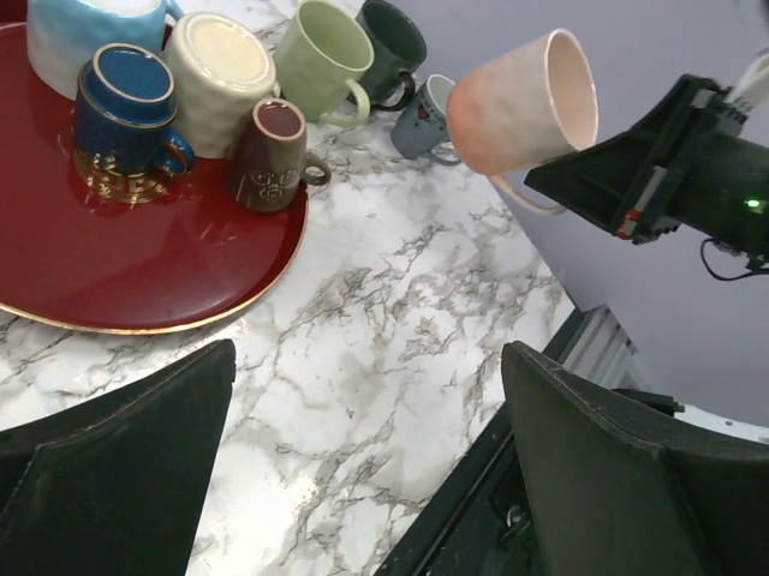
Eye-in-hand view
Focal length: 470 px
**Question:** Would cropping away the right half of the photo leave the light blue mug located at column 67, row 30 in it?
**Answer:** yes

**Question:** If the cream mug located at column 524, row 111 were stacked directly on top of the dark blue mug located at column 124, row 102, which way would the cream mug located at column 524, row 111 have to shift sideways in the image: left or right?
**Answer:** left

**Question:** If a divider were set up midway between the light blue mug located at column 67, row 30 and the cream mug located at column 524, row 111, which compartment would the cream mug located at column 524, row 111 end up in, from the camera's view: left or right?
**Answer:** right

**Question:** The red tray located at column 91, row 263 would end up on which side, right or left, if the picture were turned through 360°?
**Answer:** left

